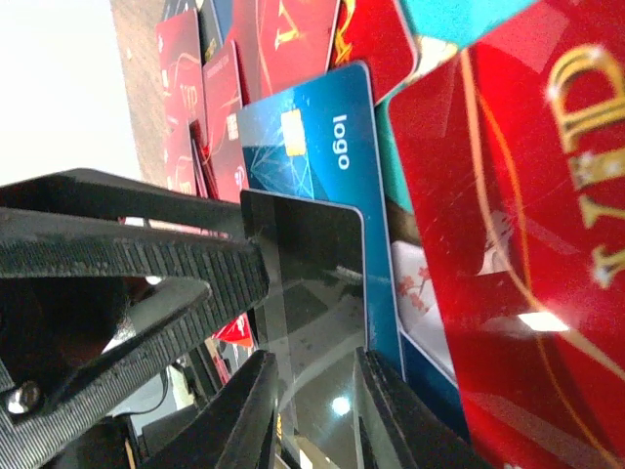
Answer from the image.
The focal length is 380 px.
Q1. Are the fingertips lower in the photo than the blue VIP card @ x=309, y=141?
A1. Yes

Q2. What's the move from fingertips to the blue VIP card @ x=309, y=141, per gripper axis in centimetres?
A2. 0.2 cm to the left, 5.2 cm up and 2.5 cm forward

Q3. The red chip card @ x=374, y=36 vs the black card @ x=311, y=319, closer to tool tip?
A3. The black card

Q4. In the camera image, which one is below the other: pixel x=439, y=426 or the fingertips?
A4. Pixel x=439, y=426

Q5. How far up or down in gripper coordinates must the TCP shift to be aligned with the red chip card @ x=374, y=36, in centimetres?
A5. 7.5 cm up

